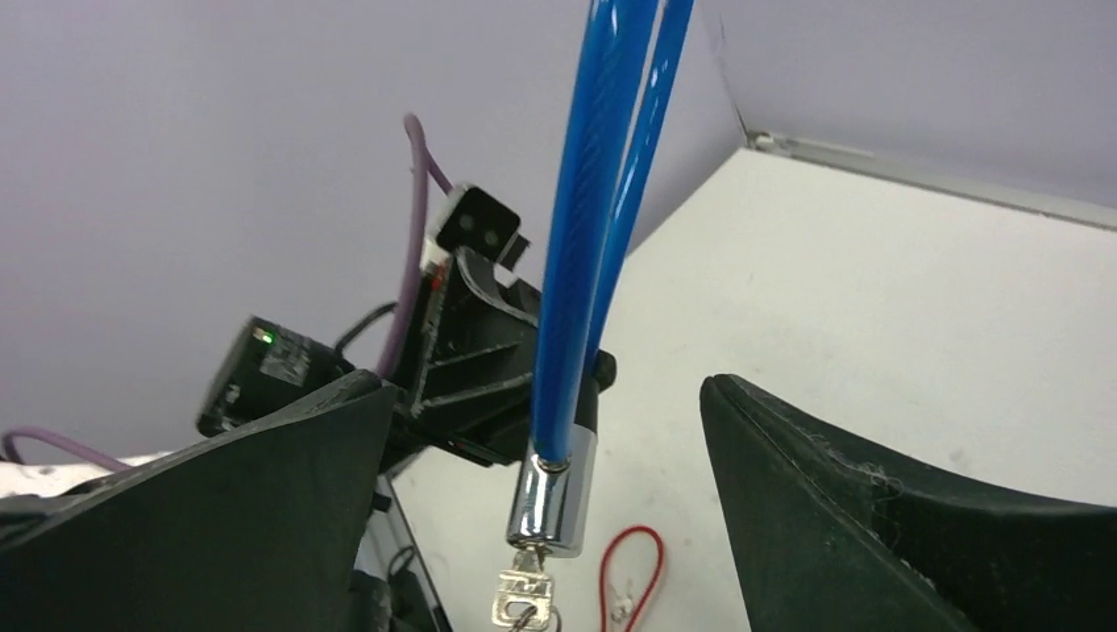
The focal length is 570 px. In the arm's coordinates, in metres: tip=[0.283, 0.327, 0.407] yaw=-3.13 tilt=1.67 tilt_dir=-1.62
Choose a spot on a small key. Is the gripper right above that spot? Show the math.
Small key: pixel (524, 586)
Going straight down, the gripper lands: below the image
Error right in the image ≈ -0.035 m
Error up in the image ≈ -0.028 m (as if seen from straight overhead; perspective puts the point's pixel above the landing spot)
Image right, in the arm's axes = (cos(yaw), sin(yaw)) = (cos(-3.13), sin(-3.13)) = (-1.000, -0.012)
Image up, in the arm's axes = (-sin(yaw), cos(yaw)) = (0.012, -1.000)
Move = error right × image right + error up × image up = -0.035 × (-1.000, -0.012) + (-0.028) × (0.012, -1.000) = (0.035, 0.028) m
Goal = tip + move = (0.283, 0.327) + (0.035, 0.028) = (0.318, 0.355) m
Length of the move = √(0.035² + 0.028²) = 0.045 m
Lined up (within 0.02 m)? 0.045 ≥ 0.02, so no
